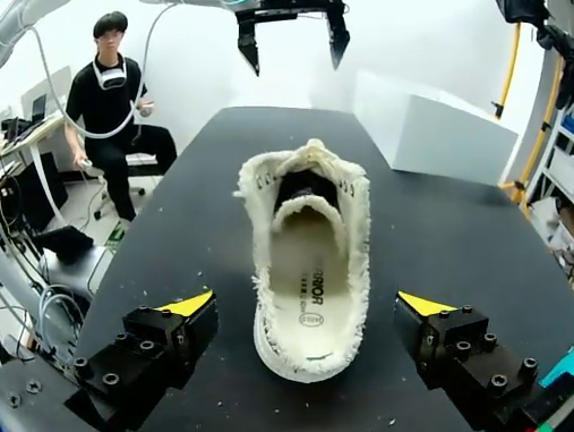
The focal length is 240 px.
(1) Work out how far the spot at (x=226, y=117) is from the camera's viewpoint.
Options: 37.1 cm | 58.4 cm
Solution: 58.4 cm
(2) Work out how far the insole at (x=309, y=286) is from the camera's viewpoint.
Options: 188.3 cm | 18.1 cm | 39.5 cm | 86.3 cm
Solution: 18.1 cm
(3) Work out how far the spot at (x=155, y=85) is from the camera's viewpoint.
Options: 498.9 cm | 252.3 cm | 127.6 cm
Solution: 127.6 cm
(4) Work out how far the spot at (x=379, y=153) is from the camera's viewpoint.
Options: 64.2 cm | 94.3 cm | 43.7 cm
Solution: 43.7 cm
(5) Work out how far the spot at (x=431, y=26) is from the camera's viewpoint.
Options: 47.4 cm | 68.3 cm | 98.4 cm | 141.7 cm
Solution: 98.4 cm
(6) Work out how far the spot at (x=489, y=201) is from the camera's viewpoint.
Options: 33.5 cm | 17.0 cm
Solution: 33.5 cm
